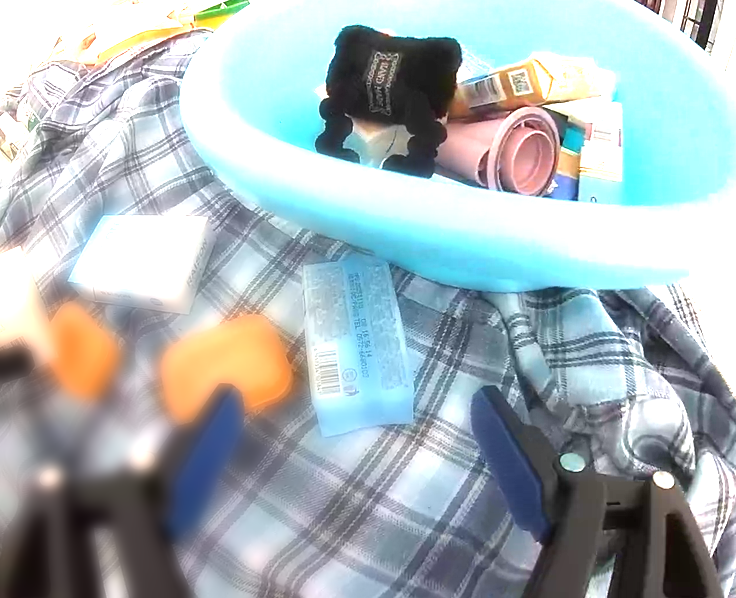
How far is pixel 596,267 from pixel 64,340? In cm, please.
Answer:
24.4 cm.
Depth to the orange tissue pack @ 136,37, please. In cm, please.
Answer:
28.7 cm.
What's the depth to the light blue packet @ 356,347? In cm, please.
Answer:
14.8 cm.
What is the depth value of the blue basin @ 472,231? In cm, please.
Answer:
6.7 cm.
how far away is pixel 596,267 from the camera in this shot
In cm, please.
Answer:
6.4 cm.
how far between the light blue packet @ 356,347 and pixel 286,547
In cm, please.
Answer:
9.1 cm.
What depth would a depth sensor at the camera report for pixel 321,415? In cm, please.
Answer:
13.8 cm.
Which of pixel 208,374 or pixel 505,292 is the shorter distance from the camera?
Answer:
Pixel 208,374.
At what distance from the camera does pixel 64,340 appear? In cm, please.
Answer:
15.2 cm.
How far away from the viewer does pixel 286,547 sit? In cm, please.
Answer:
11.5 cm.
